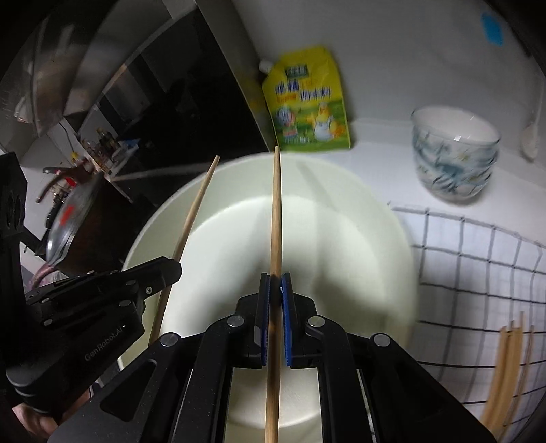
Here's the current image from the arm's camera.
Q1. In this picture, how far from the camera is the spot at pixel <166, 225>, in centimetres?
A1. 24.9 centimetres

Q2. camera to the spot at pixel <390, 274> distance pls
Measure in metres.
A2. 0.148 metres

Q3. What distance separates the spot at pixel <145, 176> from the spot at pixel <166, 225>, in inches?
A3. 16.6 inches

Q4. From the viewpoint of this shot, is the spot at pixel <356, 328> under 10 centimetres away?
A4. no

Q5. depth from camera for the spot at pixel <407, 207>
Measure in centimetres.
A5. 20.1 centimetres

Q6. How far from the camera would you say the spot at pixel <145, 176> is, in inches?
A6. 21.4 inches

